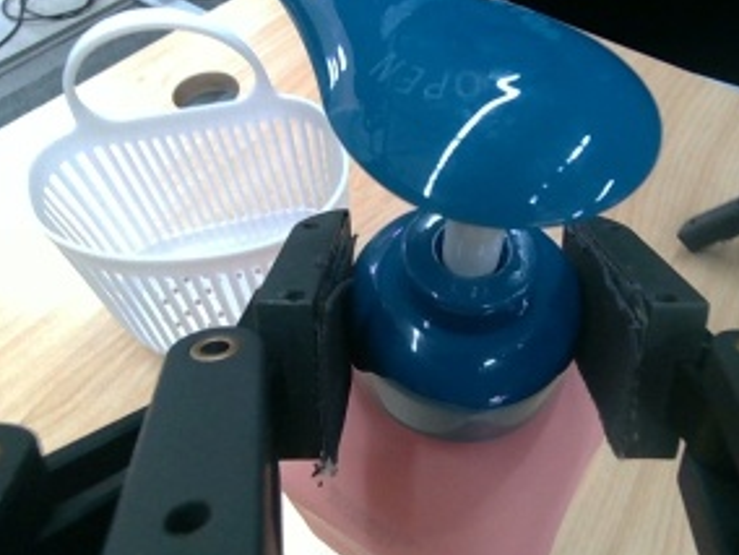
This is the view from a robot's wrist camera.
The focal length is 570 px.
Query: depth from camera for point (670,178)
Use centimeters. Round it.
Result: ~36 cm.
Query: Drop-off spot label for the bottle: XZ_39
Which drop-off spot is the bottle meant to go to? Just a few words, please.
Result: Spot XZ_39
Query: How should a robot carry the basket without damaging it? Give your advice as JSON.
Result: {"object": "basket", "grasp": "by the arched handle", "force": "gentle", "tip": "lift straight up and keep it level"}
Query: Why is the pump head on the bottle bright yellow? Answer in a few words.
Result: It isn't yellow; it's blue.
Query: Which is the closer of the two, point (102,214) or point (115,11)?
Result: Point (102,214).
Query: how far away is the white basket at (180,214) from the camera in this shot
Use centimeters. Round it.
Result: ~32 cm.
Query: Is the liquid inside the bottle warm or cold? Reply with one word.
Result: Unknown
